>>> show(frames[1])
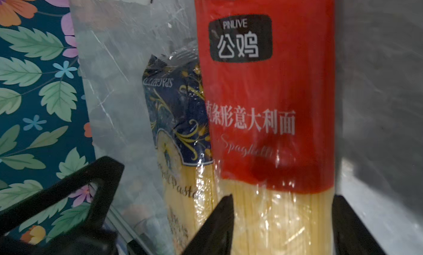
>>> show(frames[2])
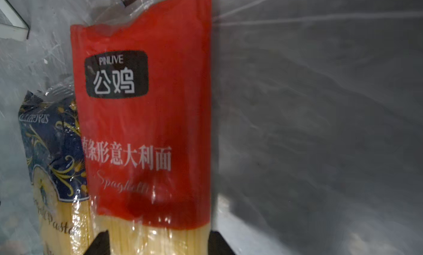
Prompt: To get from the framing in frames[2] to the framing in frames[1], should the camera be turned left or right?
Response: Left

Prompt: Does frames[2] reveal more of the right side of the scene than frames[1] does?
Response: Yes

